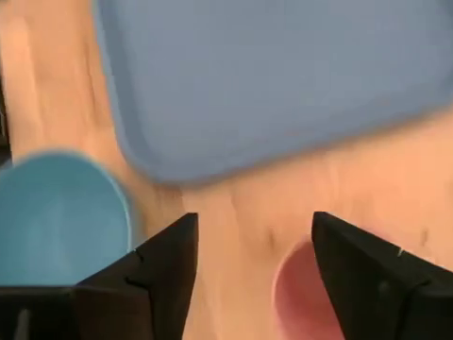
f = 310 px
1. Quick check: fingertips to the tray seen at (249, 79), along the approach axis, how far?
0.212 meters along the approach axis.
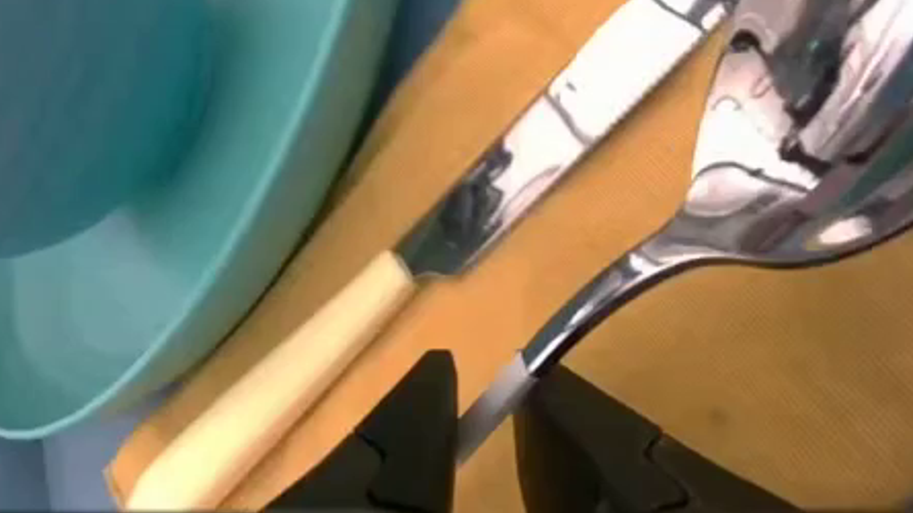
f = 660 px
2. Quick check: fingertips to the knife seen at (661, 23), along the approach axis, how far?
0.024 meters along the approach axis.
